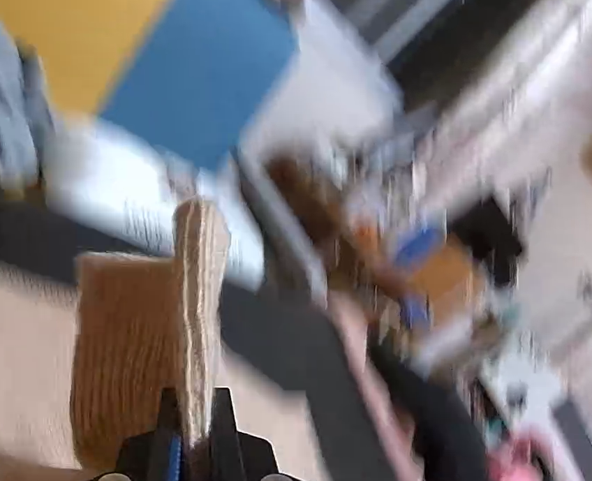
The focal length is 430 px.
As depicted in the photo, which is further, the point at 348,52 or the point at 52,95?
the point at 348,52

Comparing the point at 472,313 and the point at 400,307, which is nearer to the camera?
the point at 400,307

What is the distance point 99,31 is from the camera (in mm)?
715

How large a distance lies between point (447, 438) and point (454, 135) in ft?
4.469

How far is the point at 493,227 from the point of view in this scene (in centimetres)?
253.5

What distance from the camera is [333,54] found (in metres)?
1.385

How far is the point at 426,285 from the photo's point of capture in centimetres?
229.4

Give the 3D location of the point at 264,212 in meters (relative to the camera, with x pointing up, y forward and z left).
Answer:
(0.064, 0.985, 0.072)

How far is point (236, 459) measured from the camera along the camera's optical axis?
0.081 meters

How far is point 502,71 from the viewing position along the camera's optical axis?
1.529 metres

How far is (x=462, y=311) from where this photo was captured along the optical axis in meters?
2.228

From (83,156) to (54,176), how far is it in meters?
0.064

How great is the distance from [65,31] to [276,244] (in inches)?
24.45

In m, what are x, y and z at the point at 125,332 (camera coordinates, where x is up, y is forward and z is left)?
(-0.029, 0.124, 0.052)

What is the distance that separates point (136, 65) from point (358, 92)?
94.3 centimetres

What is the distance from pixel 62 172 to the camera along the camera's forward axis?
61.9 cm

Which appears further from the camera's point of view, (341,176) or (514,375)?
(514,375)

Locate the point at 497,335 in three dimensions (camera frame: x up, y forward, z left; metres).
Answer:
(-0.612, 2.751, -1.446)

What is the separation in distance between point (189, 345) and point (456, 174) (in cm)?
181.0

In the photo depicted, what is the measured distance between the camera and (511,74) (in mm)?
1545

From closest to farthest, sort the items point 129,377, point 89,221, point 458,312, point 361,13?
1. point 129,377
2. point 89,221
3. point 361,13
4. point 458,312

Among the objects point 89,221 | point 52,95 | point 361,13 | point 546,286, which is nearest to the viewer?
point 89,221

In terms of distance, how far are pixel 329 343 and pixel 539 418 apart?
2.639 metres
